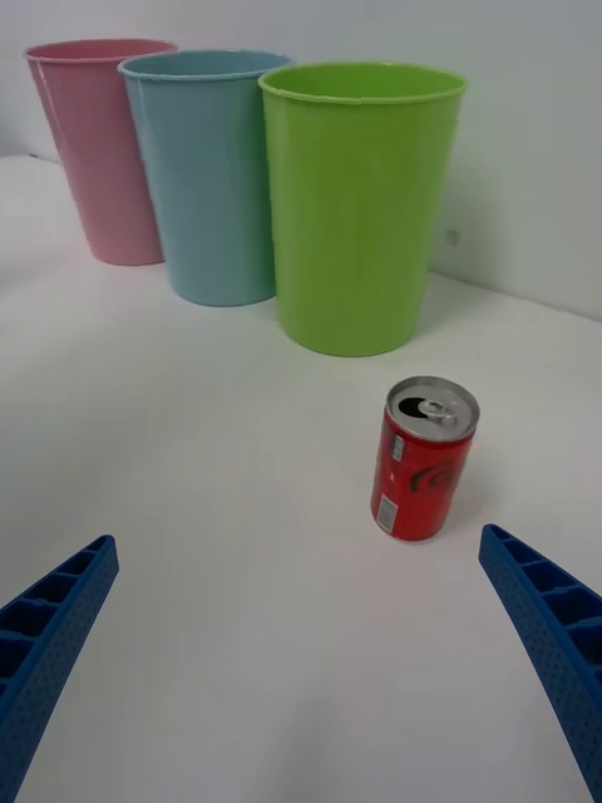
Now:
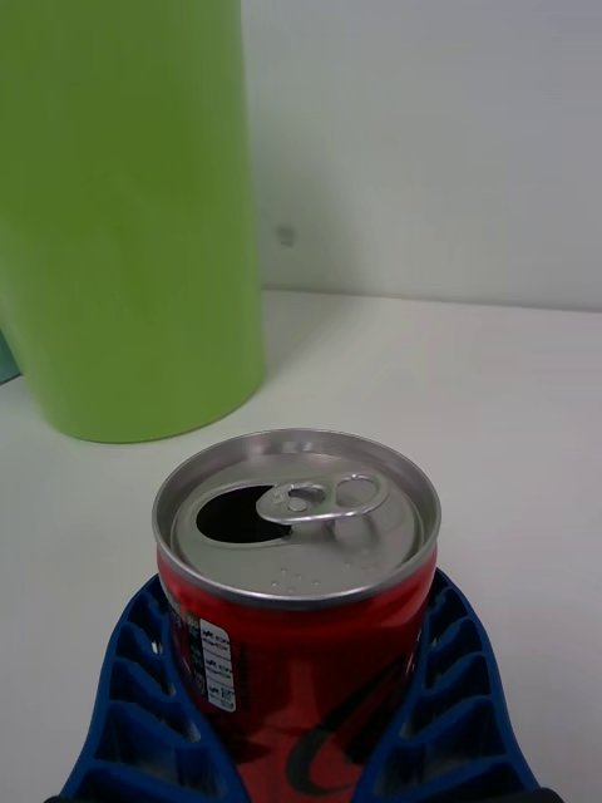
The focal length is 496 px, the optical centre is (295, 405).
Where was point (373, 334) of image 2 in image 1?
[495, 322]
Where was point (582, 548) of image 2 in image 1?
[563, 470]
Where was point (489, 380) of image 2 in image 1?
[561, 372]
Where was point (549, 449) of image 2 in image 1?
[576, 420]
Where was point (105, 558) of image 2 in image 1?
[313, 408]
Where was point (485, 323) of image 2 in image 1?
[582, 332]
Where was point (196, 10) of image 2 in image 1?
[430, 142]
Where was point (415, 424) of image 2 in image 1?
[499, 386]
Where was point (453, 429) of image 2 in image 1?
[521, 394]
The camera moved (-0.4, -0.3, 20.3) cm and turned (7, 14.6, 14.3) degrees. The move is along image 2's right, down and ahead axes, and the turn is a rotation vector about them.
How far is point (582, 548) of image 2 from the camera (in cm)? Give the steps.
In image 1: (563, 470)
Lens distortion: small
With the camera's turn undone = (563, 470) rotated by (-7, -14.6, -14.3) degrees = (434, 475)
Shift in x = 434 - 582 = -148 px
Pixels from centre = 434 - 295 = 139 px
Depth = (focal length · move right - pixels from centre · move ahead) / shift = (496 · (-0.4) - 139 · 20.3) / (-148) = (-198.4 - 2821.7) / (-148) = -3020.1 / (-148) = 20.4 cm
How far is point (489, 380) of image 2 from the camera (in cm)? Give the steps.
In image 1: (561, 372)
Lens distortion: small
With the camera's turn undone = (561, 372) rotated by (-7, -14.6, -14.3) degrees = (408, 389)
Shift in x = 408 - 489 = -81 px
Pixels from centre = 408 - 295 = 113 px
Depth = (focal length · move right - pixels from centre · move ahead) / shift = (496 · (-0.4) - 113 · 20.3) / (-81) = (-198.4 - 2293.9) / (-81) = -2492.3 / (-81) = 30.8 cm
